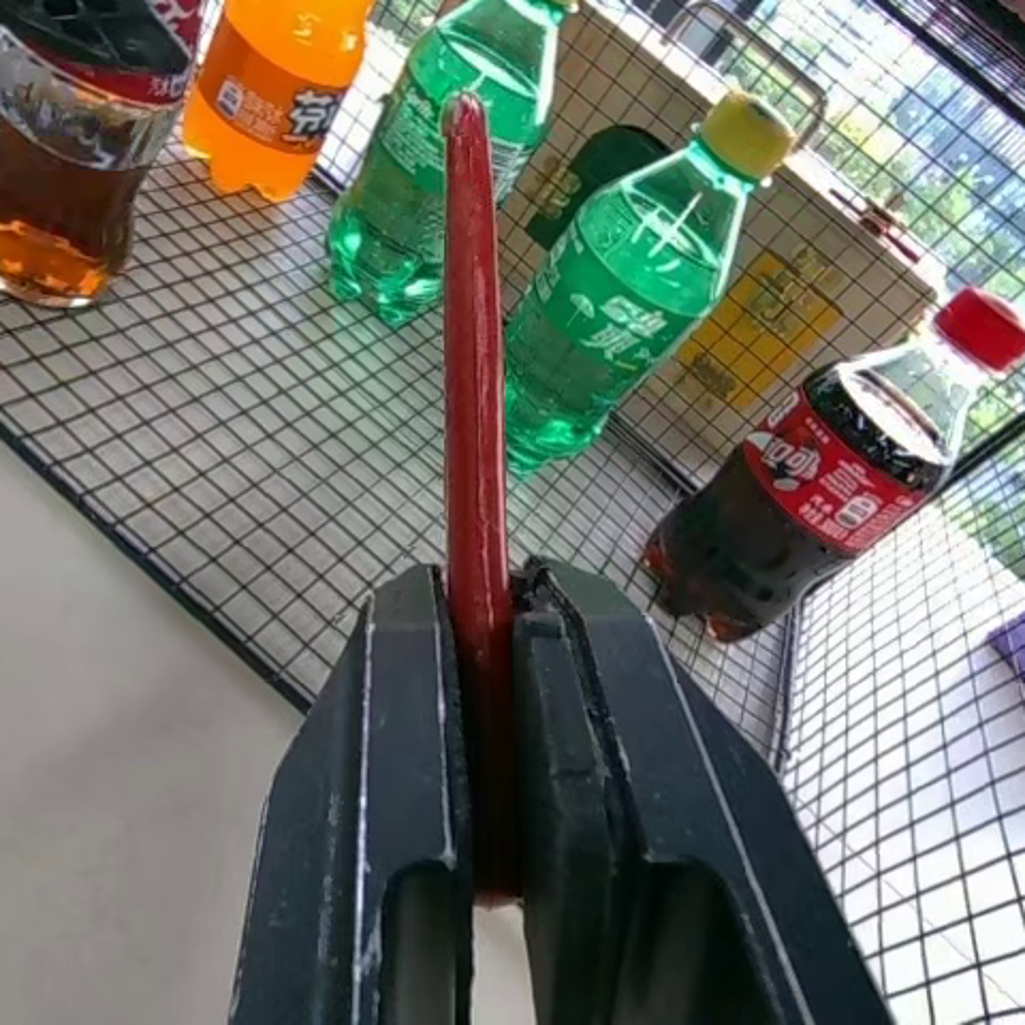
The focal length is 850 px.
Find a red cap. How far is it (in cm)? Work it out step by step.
Location: (985, 329)
Edges: (956, 296), (1017, 358)
Apparent span = √((1017 - 956)² + (358 - 296)²) = 87 px
True span ≈ 2.8 cm
Depth = focal length × true span / apparent span = 850 × 2.8 / 87 = 27.4 cm
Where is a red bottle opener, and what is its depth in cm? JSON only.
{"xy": [468, 321], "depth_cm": 9.5}
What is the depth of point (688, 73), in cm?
40.2
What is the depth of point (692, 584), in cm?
31.9
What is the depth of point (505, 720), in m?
0.078
